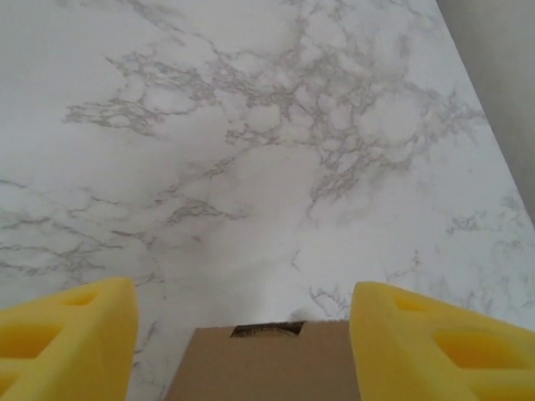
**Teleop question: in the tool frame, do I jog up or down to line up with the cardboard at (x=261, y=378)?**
down

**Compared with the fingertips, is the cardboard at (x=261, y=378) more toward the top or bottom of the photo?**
bottom

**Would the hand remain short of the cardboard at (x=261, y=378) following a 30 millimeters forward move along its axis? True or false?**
true

